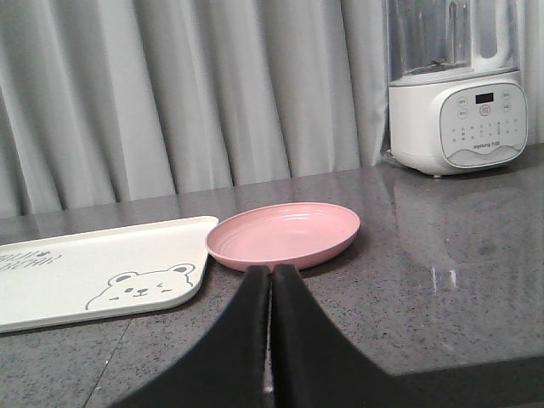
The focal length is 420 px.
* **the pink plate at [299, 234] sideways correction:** right by 0.042 m
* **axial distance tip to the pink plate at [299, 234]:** 0.402 m
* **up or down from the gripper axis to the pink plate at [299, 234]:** down
